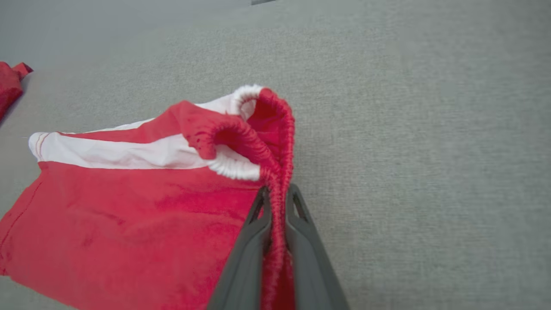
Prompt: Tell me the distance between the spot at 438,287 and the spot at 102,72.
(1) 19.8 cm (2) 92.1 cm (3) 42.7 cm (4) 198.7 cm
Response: (3) 42.7 cm

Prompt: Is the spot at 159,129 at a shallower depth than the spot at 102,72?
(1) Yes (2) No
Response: (1) Yes

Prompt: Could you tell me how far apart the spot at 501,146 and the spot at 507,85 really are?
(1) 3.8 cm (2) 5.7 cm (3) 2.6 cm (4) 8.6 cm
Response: (2) 5.7 cm

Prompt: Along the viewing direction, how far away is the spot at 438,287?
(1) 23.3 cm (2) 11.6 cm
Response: (2) 11.6 cm

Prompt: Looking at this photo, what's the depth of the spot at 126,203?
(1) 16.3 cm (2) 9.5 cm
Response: (1) 16.3 cm

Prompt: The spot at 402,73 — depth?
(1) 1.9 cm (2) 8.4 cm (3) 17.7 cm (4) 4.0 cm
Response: (3) 17.7 cm

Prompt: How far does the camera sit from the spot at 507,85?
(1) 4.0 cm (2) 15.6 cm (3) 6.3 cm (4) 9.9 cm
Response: (2) 15.6 cm

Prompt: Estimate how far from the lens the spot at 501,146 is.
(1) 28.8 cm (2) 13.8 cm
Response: (2) 13.8 cm

